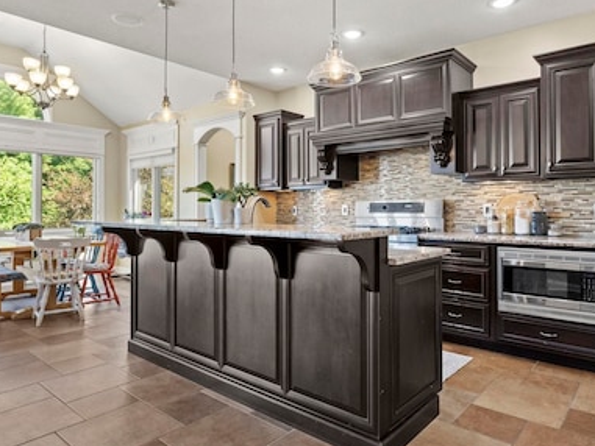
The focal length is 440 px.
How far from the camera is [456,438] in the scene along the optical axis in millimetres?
2287

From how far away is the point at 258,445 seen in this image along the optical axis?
2283 millimetres

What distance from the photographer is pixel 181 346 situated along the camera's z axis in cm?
328

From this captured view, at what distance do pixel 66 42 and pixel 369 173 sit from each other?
202 inches

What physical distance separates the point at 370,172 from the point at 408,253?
2978 millimetres

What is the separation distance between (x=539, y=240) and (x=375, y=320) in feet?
6.34

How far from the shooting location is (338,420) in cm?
227

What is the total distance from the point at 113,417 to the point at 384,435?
1.55 meters

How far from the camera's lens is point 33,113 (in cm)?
747

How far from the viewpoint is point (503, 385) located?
9.64ft

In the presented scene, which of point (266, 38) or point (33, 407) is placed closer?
point (33, 407)

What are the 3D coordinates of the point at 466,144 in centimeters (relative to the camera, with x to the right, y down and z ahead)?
(160, -75, 404)

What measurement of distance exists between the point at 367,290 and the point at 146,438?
139 centimetres

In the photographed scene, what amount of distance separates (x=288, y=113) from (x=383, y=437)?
4.44m

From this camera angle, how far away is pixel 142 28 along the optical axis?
4103 mm

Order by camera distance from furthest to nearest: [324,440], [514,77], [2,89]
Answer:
[2,89] → [514,77] → [324,440]

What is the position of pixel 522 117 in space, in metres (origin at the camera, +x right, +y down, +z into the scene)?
(1.95, -0.92, 3.66)

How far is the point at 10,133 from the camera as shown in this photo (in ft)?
23.2

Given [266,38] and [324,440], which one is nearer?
[324,440]

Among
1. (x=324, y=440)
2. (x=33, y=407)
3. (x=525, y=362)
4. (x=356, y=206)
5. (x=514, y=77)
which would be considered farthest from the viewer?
(x=356, y=206)

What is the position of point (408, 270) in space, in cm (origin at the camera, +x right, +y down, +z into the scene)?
(59, 25, 228)

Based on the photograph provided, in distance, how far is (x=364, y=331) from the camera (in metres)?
2.16
